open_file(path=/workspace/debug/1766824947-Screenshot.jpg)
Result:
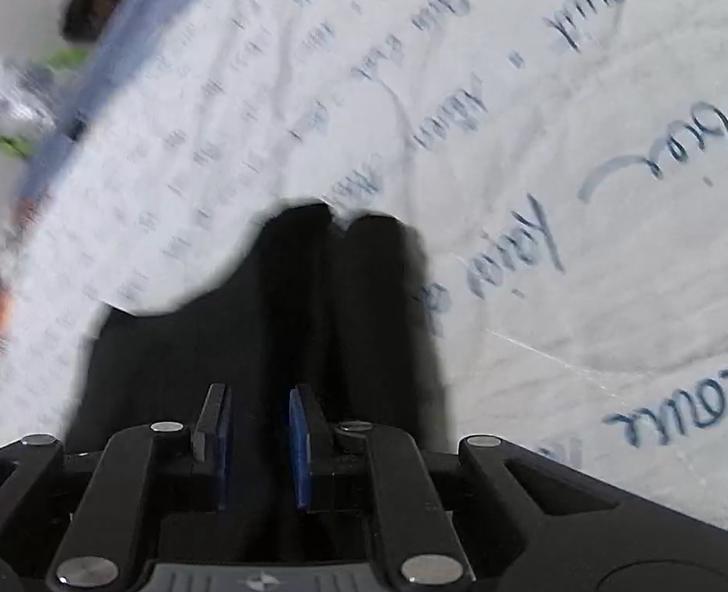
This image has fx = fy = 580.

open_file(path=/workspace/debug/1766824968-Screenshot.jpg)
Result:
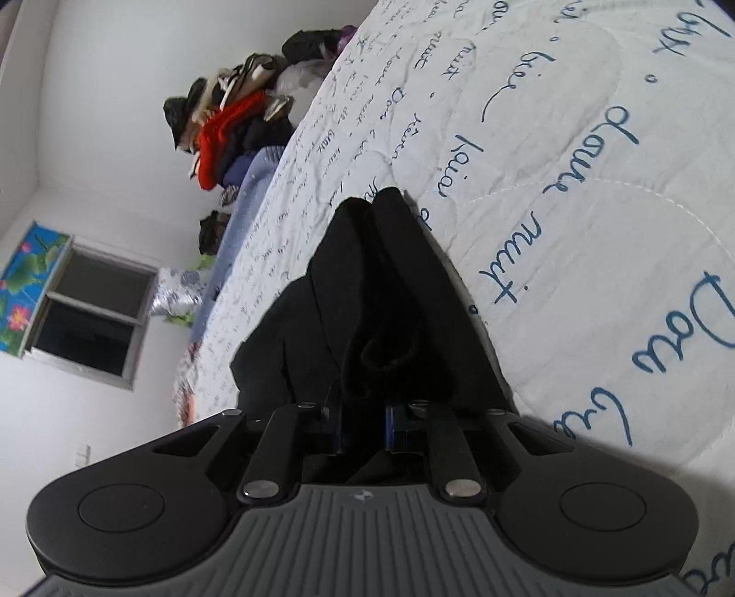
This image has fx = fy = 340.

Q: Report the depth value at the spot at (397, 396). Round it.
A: 11 cm
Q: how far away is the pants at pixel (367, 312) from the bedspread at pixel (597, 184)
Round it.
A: 10 cm
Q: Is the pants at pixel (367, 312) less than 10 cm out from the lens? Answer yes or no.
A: no
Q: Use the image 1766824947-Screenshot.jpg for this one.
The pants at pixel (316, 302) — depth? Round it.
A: 21 cm
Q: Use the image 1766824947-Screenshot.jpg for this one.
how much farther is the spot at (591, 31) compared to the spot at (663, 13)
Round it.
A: 2 cm
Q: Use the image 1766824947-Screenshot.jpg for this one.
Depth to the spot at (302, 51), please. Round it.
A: 33 cm
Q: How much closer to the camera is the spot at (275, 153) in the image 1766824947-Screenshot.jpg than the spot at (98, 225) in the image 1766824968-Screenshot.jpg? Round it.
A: 216 cm
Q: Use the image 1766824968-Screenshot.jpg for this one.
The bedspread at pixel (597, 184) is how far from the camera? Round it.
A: 8 cm
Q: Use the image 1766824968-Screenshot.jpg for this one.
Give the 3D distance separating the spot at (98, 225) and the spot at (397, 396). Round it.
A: 361 cm
